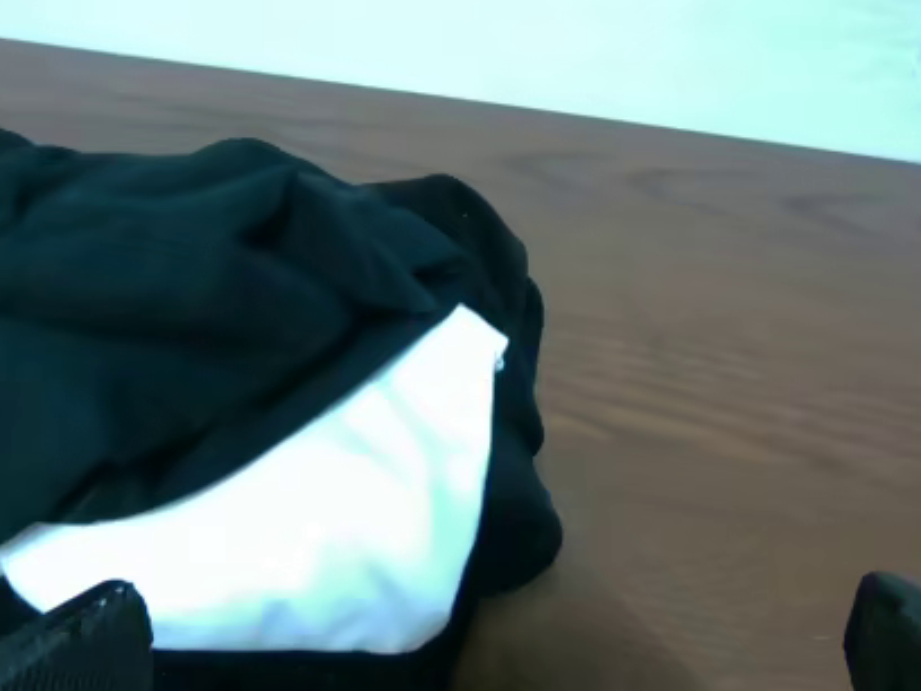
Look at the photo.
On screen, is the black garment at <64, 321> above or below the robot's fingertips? In the 2D image, the black garment at <64, 321> is above the robot's fingertips.
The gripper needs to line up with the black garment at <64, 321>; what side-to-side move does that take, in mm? It comes to 87 mm left.
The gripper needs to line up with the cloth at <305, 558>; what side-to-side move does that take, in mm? It comes to 41 mm left.
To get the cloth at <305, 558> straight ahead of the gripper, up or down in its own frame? Move down.
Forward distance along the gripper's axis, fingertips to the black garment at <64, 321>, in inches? About 2.7 in.
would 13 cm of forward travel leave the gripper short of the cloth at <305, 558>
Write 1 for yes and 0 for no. 0
